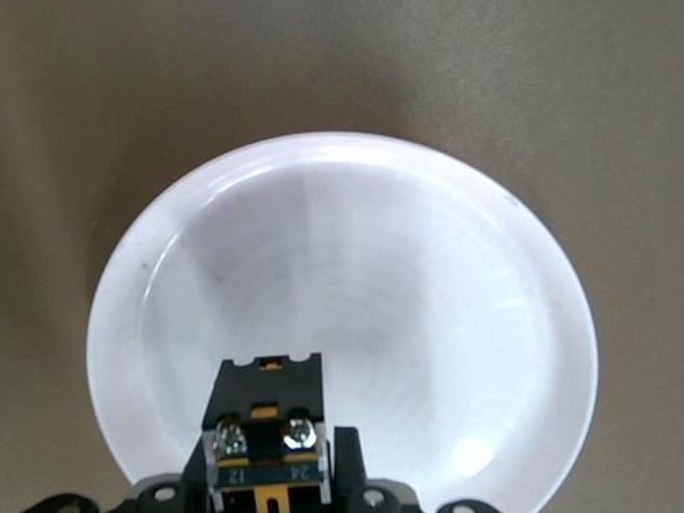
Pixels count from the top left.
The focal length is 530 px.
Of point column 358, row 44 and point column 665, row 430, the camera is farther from point column 665, row 430.
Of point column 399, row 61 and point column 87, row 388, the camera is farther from point column 87, row 388.
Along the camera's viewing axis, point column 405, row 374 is 203mm out.
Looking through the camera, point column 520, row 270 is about 189mm away.
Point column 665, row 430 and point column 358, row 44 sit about 193mm from each other.
